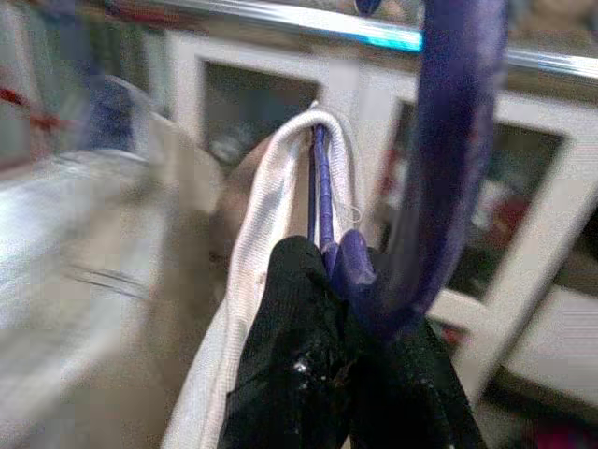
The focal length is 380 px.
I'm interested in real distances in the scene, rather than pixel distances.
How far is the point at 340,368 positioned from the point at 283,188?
0.088 metres

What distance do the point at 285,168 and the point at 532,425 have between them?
105.5cm

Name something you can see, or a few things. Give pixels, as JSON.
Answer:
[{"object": "purple hanger", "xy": [448, 140]}]

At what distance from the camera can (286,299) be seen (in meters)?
0.066

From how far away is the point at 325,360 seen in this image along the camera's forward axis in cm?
5.9

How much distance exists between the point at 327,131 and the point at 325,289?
0.086 m

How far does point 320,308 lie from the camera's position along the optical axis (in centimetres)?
6.6

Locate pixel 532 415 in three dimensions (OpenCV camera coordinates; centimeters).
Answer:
(55.6, 46.6, 89.9)

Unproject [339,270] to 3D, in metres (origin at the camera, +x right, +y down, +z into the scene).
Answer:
(0.008, 0.010, 0.076)

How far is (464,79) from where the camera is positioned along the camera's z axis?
0.044 metres

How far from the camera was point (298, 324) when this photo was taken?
61 millimetres

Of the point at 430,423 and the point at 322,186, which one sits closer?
the point at 430,423

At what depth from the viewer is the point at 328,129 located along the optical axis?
14.2 centimetres

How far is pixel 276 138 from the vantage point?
5.45 inches

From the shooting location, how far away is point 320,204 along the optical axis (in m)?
0.128

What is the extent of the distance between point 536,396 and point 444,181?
1003 millimetres

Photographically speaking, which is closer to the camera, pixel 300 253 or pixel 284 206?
pixel 300 253

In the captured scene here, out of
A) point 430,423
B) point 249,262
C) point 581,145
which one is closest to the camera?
point 430,423
